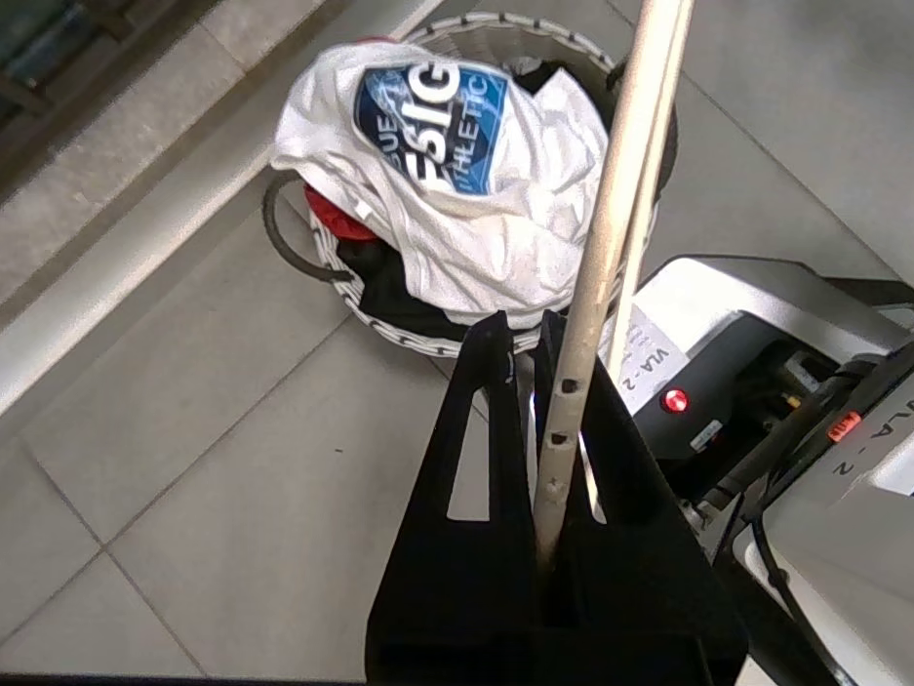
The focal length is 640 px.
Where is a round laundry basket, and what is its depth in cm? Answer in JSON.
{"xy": [502, 40], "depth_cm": 71.5}
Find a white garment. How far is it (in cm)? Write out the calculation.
Position in the image: (399, 110)
Edges: (414, 296), (454, 59)
Size in the image = √((454 - 414)² + (296 - 59)²) = 240 px
True size ≈ 23.1 cm
Distance = focal length · true size / size in the image = 640 · 23.1 / 240 = 61.6 cm
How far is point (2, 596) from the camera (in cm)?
106.7
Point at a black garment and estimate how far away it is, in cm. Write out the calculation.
Position in the image: (369, 257)
Edges: (340, 240), (431, 337)
Size in the image = √((431 - 340)² + (337 - 240)²) = 133 px
True size ≈ 15.5 cm
Distance = focal length · true size / size in the image = 640 · 15.5 / 133 = 74.6 cm
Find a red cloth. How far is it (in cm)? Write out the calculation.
Position in the image: (342, 225)
Edges: (306, 199), (364, 241)
Size in the image = √((364 - 306)² + (241 - 199)²) = 72 px
True size ≈ 7.8 cm
Distance = focal length · true size / size in the image = 640 · 7.8 / 72 = 69.3 cm
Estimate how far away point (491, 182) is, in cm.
62.3
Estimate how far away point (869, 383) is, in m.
0.493
